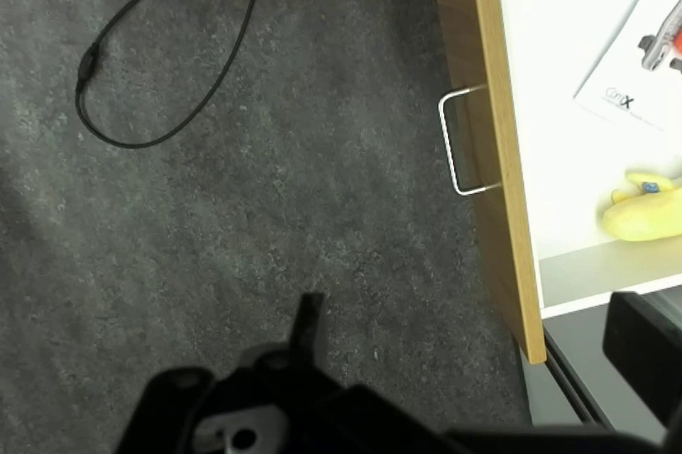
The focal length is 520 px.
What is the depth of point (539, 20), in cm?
50.5
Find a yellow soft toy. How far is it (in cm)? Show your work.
Location: (661, 209)
Edge pixels: (656, 174), (663, 239)
Span in the image = √((663 − 656)² + (239 − 174)²) = 65 px
Real span ≈ 7.2 cm
Depth = focal length × real span ÷ span in the image = 520 × 7.2 ÷ 65 = 57.6 cm
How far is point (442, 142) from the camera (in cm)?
134.6
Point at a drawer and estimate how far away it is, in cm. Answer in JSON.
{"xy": [510, 178], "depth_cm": 44.6}
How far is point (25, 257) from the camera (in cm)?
143.1
